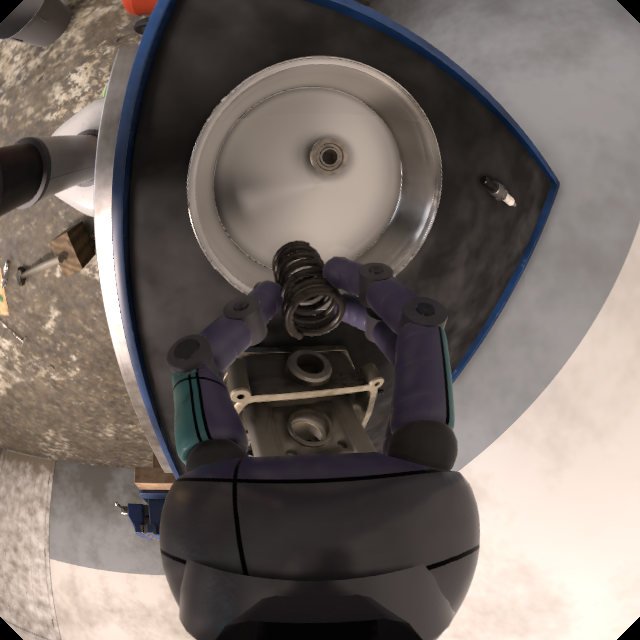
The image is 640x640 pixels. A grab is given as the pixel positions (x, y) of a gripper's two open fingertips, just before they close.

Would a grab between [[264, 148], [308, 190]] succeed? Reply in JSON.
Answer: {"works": false, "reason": "misses"}

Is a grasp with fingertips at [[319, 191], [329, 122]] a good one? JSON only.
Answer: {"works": true}

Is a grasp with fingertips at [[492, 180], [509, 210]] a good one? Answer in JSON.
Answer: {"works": false, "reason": "finger_hits_object"}

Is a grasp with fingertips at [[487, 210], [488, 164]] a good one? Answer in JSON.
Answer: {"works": true}

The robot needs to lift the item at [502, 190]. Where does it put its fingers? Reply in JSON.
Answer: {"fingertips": [[490, 207], [502, 176]]}

